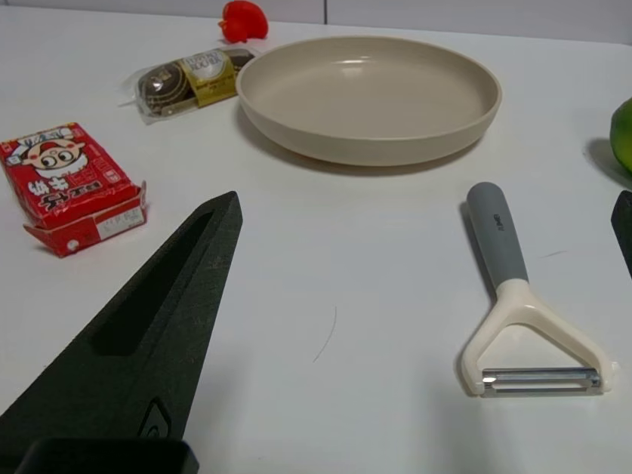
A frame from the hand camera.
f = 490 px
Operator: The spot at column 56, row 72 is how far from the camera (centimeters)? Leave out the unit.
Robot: 49.7
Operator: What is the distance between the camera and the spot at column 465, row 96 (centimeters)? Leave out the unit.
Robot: 41.5
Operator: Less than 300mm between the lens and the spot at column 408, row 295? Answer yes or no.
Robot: Yes.
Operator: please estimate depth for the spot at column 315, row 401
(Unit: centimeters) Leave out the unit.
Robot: 21.0
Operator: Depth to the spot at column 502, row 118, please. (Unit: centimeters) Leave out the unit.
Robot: 41.0
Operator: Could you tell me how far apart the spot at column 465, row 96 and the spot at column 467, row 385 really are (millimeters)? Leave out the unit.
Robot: 285
